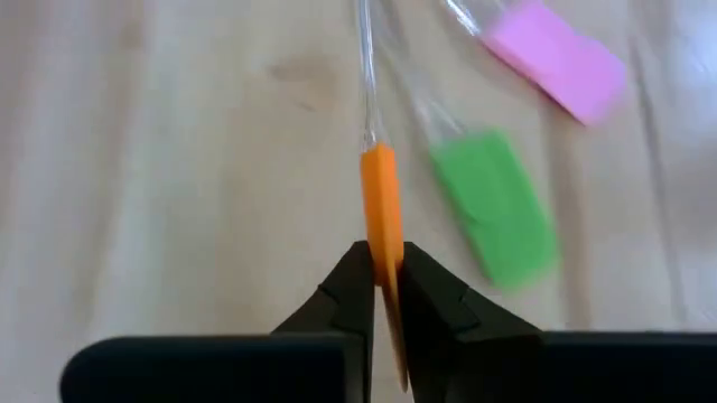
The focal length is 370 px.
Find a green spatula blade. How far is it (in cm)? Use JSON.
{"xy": [506, 224], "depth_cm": 14.3}
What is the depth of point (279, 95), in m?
0.160
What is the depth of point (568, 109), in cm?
15.5
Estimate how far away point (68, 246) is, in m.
0.145
